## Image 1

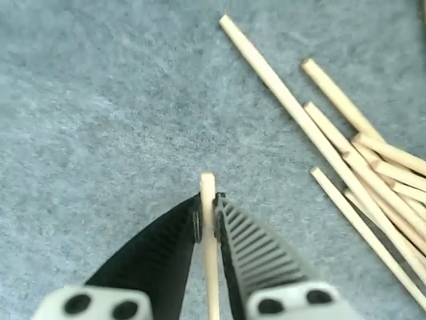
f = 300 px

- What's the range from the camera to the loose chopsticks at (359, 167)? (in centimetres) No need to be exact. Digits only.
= 14
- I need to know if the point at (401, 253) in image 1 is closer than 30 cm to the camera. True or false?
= true
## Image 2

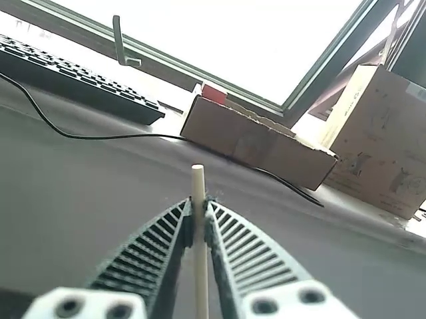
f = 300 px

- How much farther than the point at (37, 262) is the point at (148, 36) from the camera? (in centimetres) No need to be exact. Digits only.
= 28
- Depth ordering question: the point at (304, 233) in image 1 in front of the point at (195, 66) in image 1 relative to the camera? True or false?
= false
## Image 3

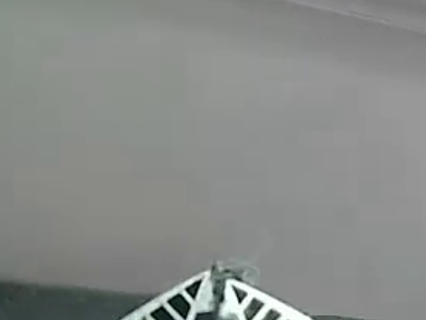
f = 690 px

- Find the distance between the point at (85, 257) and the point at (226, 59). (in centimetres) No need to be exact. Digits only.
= 17
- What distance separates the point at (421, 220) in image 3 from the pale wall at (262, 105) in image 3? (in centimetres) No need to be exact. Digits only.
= 15
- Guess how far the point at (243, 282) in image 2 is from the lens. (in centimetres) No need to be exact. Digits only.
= 8
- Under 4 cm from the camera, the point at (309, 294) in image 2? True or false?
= false
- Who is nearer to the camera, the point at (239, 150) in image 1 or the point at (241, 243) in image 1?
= point at (241, 243) in image 1
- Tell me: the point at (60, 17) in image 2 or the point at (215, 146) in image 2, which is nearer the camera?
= point at (215, 146) in image 2
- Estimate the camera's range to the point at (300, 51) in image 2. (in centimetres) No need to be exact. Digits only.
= 69
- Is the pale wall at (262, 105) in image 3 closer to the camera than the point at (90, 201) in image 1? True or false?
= false
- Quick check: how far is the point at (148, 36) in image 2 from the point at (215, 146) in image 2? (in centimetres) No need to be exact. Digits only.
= 43
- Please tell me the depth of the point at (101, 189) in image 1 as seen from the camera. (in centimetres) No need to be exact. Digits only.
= 17
